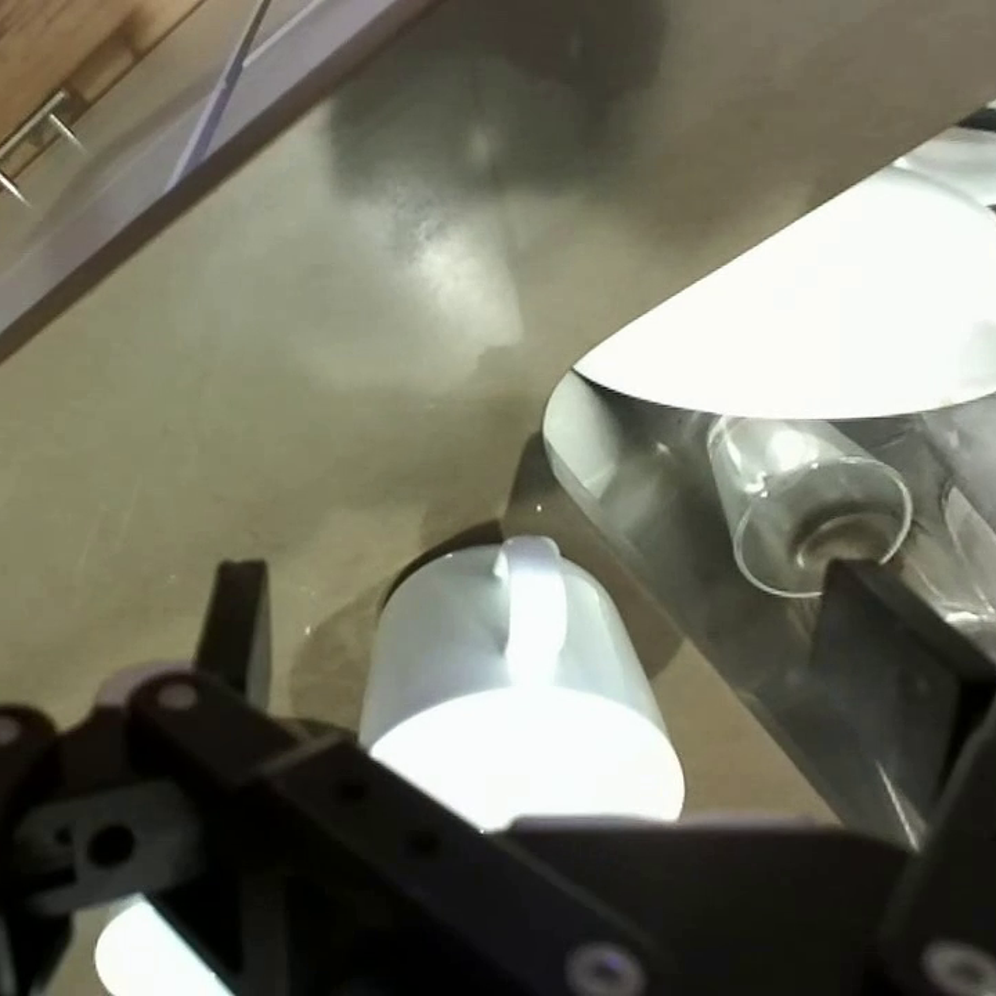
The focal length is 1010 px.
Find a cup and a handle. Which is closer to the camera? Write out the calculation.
Cup: at (816, 502), depth ≈ 45.9 cm
Handle: at (527, 565), depth ≈ 24.5 cm
Comparison: 24.5 < 45.9
Closer: handle
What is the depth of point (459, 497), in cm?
30.3
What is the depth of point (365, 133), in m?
0.241
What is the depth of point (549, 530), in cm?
30.7
